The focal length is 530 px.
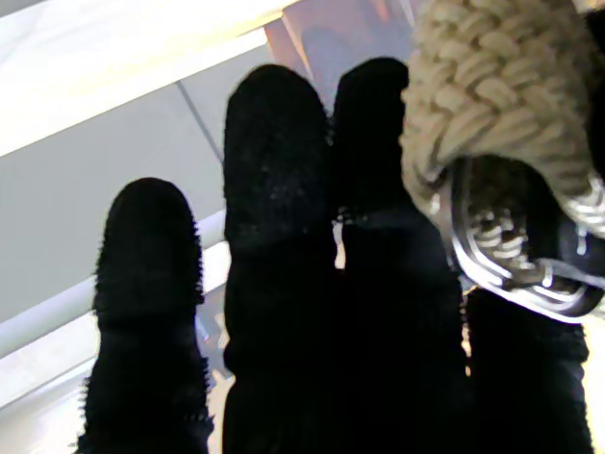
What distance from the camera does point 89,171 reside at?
34.8 centimetres

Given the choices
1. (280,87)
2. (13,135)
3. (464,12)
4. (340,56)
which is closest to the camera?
(464,12)

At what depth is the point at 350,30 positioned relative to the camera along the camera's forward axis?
373 mm

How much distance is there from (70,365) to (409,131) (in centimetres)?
34.0

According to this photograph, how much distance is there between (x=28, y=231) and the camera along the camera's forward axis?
0.343 m

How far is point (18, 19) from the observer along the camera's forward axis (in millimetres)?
330

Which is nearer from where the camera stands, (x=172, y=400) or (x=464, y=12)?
(x=464, y=12)

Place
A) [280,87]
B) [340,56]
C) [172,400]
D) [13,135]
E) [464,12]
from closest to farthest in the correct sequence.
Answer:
[464,12] → [280,87] → [172,400] → [13,135] → [340,56]

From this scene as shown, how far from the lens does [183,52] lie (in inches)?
13.81

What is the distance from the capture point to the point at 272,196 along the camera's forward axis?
0.092 metres

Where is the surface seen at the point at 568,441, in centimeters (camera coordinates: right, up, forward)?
(5.4, -4.4, 10.1)

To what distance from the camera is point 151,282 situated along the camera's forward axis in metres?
0.116

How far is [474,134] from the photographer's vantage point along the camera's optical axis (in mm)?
64

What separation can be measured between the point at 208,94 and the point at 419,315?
0.290 m

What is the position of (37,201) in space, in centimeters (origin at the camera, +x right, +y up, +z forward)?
(-15.6, 1.6, 34.3)

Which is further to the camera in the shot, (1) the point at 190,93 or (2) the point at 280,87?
(1) the point at 190,93

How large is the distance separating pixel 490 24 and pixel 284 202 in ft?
0.143

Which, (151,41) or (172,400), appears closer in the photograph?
(172,400)

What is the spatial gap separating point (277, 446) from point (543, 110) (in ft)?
0.218

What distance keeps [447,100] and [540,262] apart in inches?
1.24

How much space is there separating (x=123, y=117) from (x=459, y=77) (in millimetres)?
313

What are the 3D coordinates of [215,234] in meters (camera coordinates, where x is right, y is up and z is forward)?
(-0.056, -0.004, 0.367)

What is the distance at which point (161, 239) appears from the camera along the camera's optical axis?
117 mm
